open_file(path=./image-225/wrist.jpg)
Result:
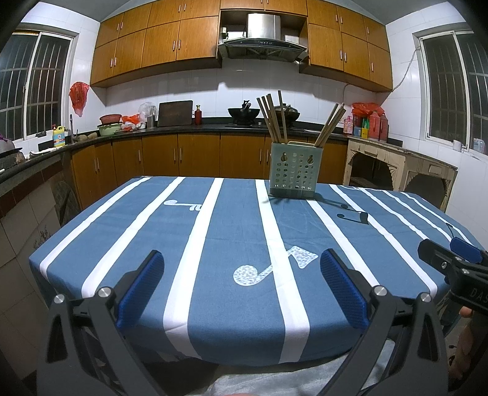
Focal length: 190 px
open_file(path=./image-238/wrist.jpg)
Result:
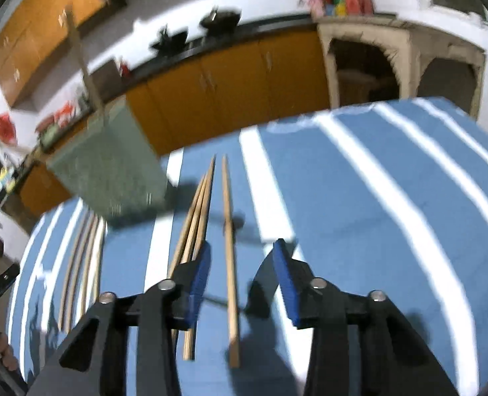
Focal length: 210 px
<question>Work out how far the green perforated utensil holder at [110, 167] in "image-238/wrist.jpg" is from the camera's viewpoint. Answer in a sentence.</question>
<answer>It's roughly 18.7 cm from the lens.</answer>
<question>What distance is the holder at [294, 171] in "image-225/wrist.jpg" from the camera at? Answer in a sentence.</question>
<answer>The holder at [294, 171] in "image-225/wrist.jpg" sits about 46.9 cm away.</answer>
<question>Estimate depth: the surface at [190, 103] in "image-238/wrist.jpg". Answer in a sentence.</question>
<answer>The depth is 121.1 cm.</answer>
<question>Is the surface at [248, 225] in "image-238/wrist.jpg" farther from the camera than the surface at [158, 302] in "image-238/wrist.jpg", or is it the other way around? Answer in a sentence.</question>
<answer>The surface at [248, 225] in "image-238/wrist.jpg" is more distant.</answer>
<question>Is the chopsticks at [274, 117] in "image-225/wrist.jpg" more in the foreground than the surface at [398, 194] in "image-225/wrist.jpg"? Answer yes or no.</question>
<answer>yes</answer>
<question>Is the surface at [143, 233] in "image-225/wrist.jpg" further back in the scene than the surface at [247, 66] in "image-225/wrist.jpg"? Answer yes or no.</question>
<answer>no</answer>
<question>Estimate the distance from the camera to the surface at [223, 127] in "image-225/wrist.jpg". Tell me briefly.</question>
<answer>151.4 cm, roughly.</answer>
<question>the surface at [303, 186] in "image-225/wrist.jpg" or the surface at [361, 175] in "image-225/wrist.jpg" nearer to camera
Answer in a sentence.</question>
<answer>It looks like the surface at [303, 186] in "image-225/wrist.jpg" is nearer.</answer>
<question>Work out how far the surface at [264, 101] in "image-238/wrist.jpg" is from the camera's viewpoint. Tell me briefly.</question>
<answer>Roughly 127.3 cm.</answer>
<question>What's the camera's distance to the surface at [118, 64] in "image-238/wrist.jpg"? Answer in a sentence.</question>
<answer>I'd say 129.3 cm.</answer>
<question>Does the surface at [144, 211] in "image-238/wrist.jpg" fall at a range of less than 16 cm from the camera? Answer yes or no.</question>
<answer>no</answer>
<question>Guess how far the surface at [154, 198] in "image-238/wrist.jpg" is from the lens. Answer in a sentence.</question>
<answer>It's roughly 23.2 cm from the lens.</answer>
